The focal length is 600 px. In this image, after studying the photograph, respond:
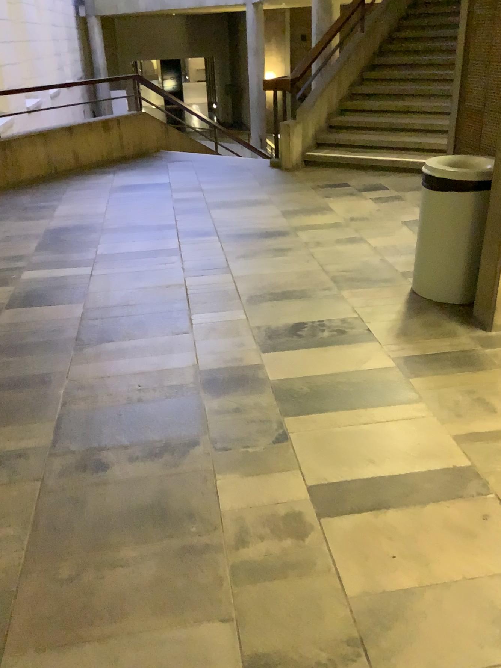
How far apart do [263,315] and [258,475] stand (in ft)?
4.36

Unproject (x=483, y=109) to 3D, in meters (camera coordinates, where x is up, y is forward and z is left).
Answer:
(1.27, 3.34, -1.31)

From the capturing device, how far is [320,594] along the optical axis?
1.65 metres

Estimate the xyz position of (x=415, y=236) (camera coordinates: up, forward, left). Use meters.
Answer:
(0.56, 3.38, -0.94)

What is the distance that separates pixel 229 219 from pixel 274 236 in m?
0.58

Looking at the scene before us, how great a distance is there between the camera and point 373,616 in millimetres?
1578

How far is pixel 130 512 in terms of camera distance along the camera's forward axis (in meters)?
1.97

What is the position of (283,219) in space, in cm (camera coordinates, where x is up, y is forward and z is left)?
(93, 484, -27)

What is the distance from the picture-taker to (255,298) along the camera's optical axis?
3.50 meters

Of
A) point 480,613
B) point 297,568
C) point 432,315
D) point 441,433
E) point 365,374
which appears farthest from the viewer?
point 432,315

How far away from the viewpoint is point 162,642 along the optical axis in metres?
1.55

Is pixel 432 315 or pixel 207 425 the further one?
pixel 432 315

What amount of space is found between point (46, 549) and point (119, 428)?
632mm

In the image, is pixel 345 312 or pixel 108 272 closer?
pixel 345 312

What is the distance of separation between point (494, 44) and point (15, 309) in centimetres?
303

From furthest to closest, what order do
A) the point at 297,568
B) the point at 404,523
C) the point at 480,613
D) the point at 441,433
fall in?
1. the point at 441,433
2. the point at 404,523
3. the point at 297,568
4. the point at 480,613

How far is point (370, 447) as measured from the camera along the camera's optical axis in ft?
7.28

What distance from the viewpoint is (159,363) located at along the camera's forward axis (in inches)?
112

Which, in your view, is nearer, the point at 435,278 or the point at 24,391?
the point at 24,391

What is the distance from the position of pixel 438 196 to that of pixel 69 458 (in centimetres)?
224

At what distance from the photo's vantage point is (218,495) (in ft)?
6.63

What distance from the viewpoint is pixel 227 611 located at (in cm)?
162

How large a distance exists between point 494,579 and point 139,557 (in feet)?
3.35
